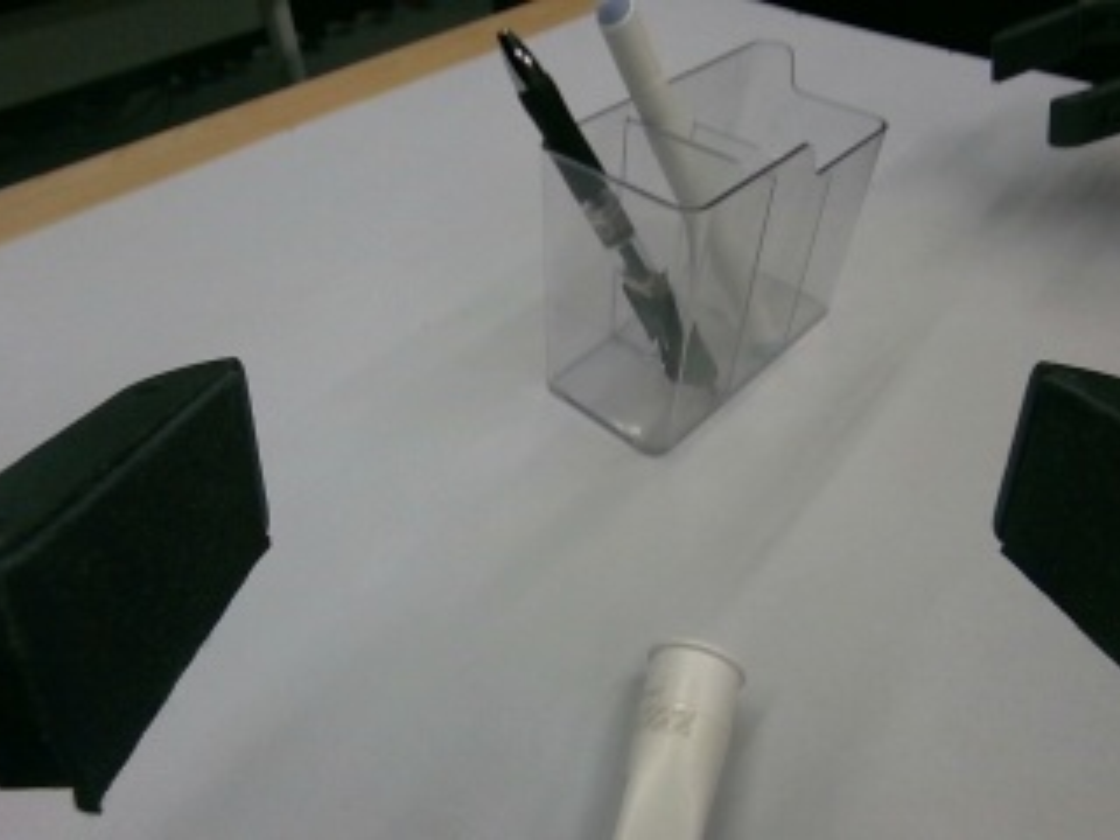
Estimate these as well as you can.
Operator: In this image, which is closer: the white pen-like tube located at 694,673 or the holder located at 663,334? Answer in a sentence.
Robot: The white pen-like tube is closest.
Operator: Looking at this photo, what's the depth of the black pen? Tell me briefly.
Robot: Around 234mm.
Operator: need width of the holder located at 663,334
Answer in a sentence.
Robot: It's about 149mm across.
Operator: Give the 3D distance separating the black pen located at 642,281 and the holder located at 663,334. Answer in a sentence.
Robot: That's roughly 19mm.
